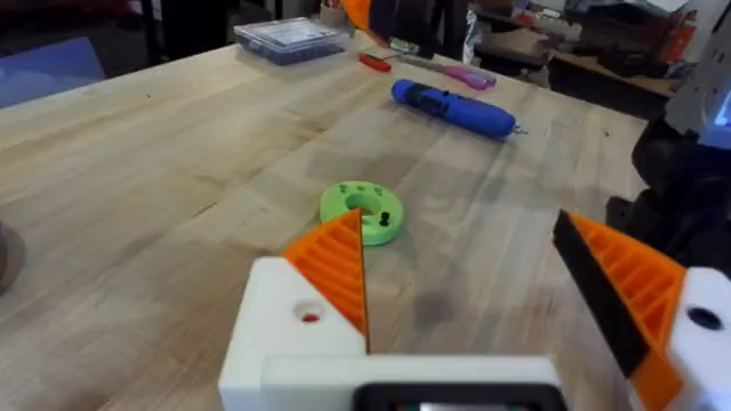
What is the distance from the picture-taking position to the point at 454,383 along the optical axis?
0.386 ft

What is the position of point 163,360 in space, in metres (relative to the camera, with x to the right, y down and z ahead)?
(-0.138, 0.104, 0.289)

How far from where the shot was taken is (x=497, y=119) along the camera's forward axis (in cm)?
63.4

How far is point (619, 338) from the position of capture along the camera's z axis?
126mm

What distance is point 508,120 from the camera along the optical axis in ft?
2.09

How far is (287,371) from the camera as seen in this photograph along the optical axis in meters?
0.12

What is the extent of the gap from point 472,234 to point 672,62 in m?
1.57

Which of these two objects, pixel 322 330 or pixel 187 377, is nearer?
pixel 322 330

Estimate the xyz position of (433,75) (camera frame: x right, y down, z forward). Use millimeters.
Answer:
(145, -271, 844)

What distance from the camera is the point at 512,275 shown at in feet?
1.36

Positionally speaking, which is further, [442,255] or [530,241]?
[530,241]

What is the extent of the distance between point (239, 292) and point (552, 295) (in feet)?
0.96

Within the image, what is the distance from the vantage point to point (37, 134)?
1.554 ft

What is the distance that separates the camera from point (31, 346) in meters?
0.28

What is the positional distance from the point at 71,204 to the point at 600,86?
1633mm

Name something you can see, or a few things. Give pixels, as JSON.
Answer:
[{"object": "green disc", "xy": [367, 211]}]

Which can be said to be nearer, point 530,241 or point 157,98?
point 530,241

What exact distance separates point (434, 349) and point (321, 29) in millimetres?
723
